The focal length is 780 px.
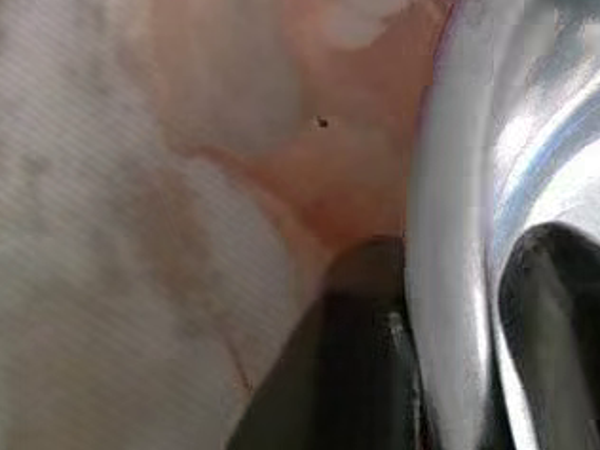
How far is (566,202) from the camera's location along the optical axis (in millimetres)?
126

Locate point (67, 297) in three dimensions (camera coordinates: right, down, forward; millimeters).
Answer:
(-33, 11, 118)

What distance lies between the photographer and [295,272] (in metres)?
0.13

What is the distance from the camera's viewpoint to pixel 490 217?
0.08m

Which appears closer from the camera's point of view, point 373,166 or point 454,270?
point 454,270

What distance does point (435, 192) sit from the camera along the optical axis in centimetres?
7.7

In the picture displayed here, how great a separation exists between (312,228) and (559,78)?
48 mm

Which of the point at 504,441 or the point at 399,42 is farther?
the point at 399,42

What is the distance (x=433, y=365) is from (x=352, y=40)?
0.312 ft

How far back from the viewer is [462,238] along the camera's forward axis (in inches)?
2.90

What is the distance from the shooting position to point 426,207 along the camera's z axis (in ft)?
0.25

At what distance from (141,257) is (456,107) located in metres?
0.06

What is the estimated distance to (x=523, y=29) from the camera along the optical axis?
88mm

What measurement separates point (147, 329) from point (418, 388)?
6.1 centimetres

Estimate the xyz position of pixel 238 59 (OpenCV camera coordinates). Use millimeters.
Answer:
(-11, -29, 139)

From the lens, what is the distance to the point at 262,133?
0.446ft

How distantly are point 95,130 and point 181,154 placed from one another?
1.4 centimetres

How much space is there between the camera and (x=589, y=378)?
0.07m

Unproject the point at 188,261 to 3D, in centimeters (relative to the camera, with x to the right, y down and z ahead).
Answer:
(-1.7, 0.6, 12.5)

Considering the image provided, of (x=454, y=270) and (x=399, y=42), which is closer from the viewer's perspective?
(x=454, y=270)
